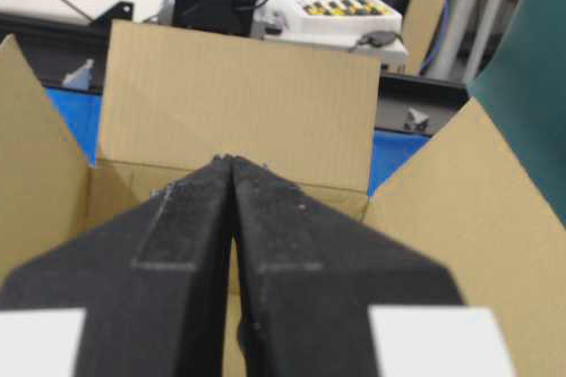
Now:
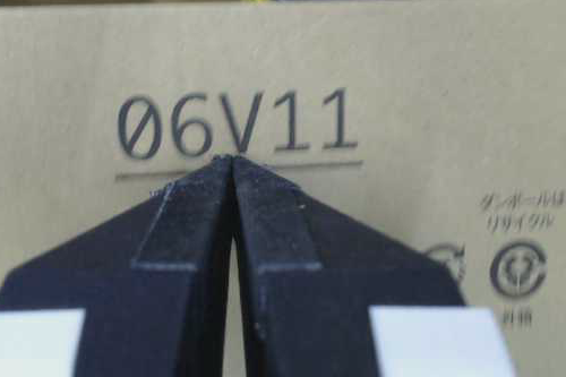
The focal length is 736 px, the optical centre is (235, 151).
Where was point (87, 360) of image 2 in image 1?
on the gripper
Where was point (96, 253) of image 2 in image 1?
on the gripper
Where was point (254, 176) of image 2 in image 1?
on the gripper
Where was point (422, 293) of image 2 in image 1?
on the gripper
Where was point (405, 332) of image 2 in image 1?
on the gripper
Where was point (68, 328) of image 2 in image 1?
on the gripper
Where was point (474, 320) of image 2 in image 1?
on the gripper
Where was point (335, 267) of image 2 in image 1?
on the gripper
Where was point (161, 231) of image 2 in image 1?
on the gripper
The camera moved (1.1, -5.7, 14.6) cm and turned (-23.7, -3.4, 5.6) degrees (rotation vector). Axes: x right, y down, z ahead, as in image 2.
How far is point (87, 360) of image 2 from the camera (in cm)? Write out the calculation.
Same point in image 1: it moves with the camera, so can't triangulate
Estimated depth ≈ 7.8 cm
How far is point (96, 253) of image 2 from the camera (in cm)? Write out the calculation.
Same point in image 1: it moves with the camera, so can't triangulate
Estimated depth ≈ 10.0 cm
